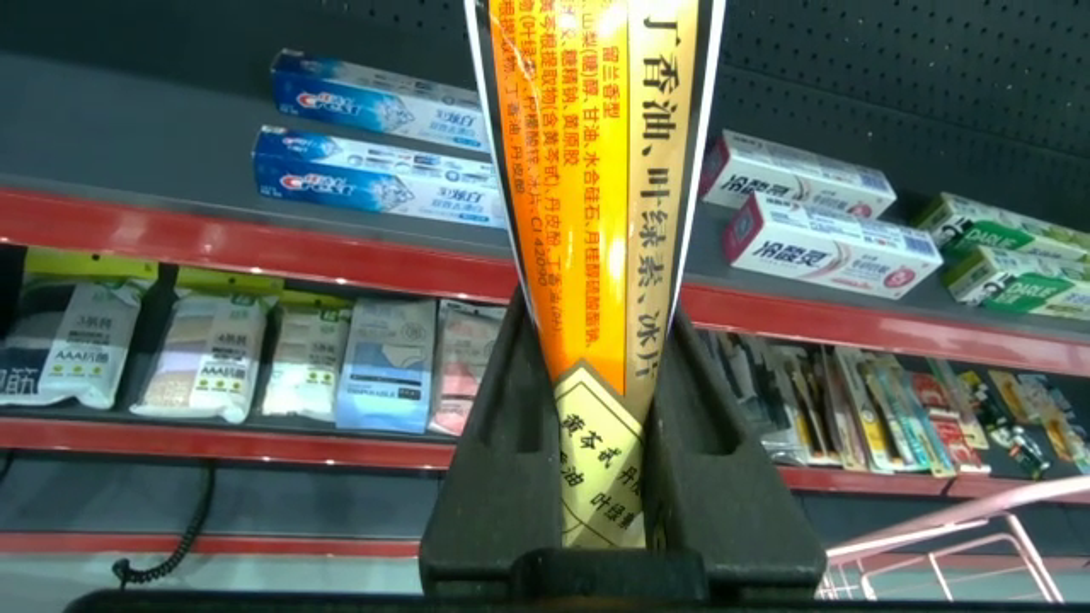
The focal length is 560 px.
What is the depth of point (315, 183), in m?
0.42
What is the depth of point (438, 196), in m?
0.43
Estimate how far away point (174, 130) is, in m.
0.44
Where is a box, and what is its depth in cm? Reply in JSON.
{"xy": [808, 244], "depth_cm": 49.1}
